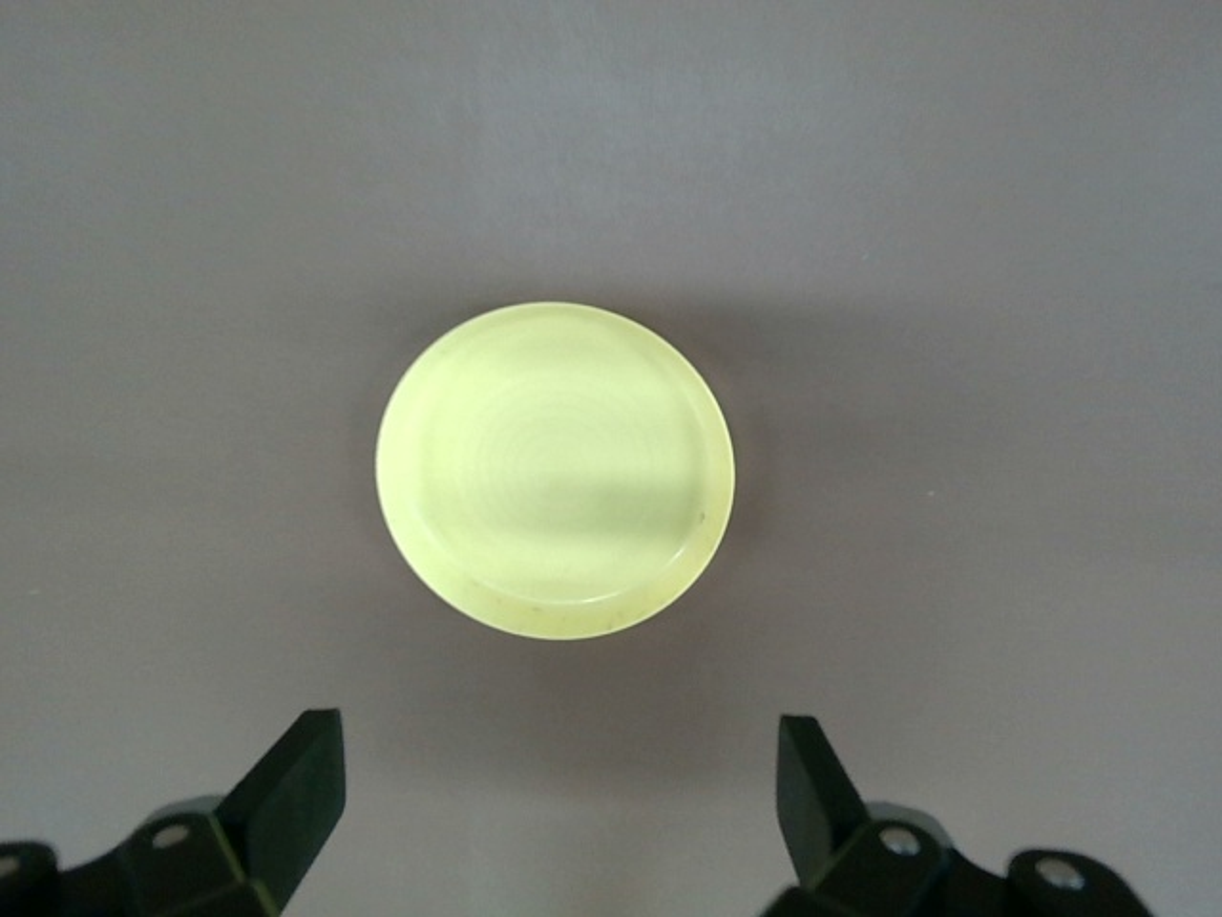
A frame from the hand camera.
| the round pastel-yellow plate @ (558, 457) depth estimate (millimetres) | 397 |
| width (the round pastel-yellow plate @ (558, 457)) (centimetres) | 18.8 |
